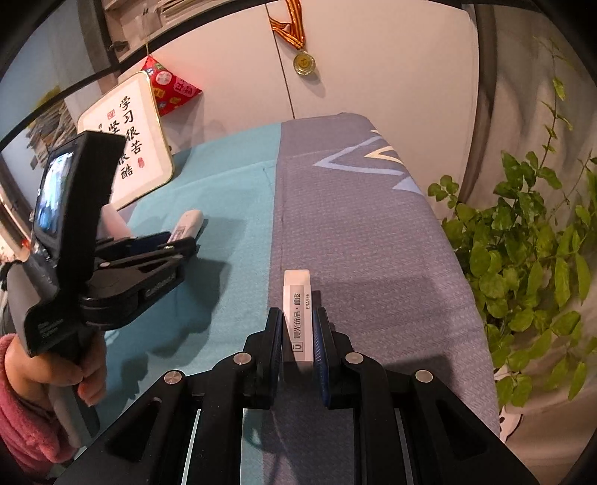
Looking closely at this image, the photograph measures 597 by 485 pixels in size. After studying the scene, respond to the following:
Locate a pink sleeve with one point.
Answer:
[26,421]

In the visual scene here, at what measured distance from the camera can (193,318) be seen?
16.4 cm

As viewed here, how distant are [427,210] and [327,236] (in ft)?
0.329

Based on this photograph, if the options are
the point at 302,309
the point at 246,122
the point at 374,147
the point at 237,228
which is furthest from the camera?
the point at 246,122

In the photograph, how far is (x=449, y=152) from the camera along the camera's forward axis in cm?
53.6

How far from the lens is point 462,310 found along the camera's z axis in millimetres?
124

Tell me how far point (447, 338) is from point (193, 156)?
1.562ft

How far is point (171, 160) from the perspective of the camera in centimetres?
32.7

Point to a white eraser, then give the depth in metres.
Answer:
[297,309], 0.118 metres

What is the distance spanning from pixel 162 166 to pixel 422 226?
391 mm

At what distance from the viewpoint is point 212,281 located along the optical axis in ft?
0.606

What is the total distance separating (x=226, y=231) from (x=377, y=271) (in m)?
0.147

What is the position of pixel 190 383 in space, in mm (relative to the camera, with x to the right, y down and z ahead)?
(-37, 45, 66)

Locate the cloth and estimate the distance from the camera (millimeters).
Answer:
(355, 223), 194 millimeters

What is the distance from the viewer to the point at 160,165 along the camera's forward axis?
32.4 centimetres

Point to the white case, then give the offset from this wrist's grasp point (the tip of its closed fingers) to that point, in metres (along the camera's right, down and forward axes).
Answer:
(188,223), offset (-0.111, -0.068, 0.086)

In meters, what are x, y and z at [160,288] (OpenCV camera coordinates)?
(-0.080, 0.020, 0.118)

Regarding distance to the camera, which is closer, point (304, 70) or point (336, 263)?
point (336, 263)

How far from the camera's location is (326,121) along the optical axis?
14.54 inches

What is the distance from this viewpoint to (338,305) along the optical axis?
149mm

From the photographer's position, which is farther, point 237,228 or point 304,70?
point 304,70
